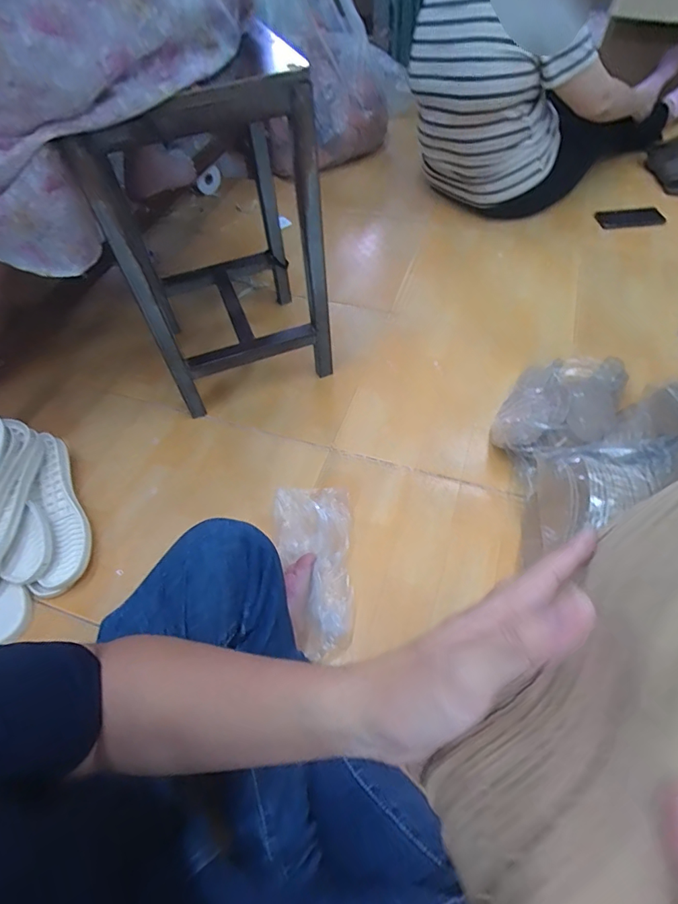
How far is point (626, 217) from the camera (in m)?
1.193
